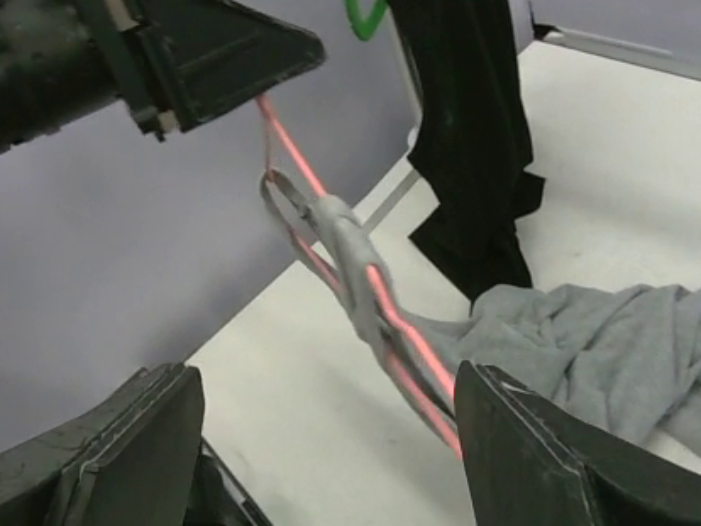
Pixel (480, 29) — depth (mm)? Estimated at 612 millimetres.
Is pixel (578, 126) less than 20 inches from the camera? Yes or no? No
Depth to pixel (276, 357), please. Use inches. Depth: 30.2 inches.
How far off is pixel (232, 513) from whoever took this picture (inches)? The camera is 24.4 inches from pixel (232, 513).
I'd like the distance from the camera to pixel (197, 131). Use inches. Maybe 28.9 inches.
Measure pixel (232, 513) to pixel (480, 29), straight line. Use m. Approximately 0.504 metres.
